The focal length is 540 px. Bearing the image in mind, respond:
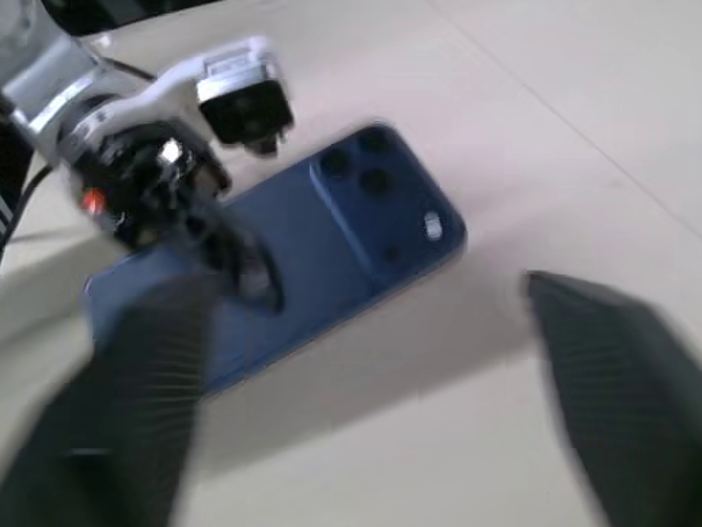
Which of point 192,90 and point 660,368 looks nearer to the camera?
point 660,368

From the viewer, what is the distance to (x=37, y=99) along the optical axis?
9.80 inches

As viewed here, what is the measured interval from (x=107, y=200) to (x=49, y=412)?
7.20 inches

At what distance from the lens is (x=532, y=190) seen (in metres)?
0.31

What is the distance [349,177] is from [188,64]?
93 mm

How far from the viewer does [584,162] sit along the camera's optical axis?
32.2cm

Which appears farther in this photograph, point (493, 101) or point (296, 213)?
point (493, 101)

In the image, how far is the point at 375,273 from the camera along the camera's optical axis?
22.7cm

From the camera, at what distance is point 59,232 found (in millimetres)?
376

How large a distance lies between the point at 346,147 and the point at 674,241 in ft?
0.55

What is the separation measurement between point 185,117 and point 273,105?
4.2cm

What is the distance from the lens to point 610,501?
77 millimetres

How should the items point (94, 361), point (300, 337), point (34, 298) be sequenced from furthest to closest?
point (34, 298)
point (300, 337)
point (94, 361)

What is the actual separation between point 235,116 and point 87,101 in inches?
2.84

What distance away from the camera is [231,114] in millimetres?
242

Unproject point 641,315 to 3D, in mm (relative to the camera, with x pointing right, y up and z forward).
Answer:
(40, -7, 76)

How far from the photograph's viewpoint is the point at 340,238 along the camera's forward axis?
0.23 metres

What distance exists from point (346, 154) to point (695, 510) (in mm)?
202

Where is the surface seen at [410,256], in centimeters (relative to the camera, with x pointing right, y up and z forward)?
(2.5, 0.3, 22.8)

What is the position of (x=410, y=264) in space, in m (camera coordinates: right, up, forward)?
(0.025, 0.000, 0.227)

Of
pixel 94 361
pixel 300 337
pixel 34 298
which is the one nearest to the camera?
pixel 94 361

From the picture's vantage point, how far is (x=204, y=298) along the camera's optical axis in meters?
0.09

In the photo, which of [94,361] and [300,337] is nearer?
[94,361]
